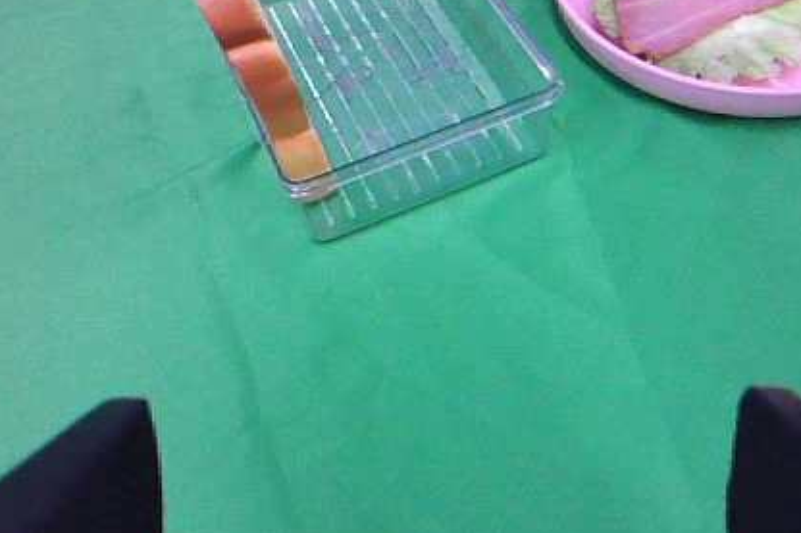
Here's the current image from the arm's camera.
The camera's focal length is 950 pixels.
Is the gap between the fingertips and the plate at (763, 87) smaller than 210 millimetres? No.
Is the leaning bread slice at (224, 10) still farther away than 500 millimetres along the line the tool tip is pointing? No.
What lateral and vertical jog brings the TCP onto the line toward the leaning bread slice at (224, 10)? Left: 79 millimetres, up: 15 millimetres.
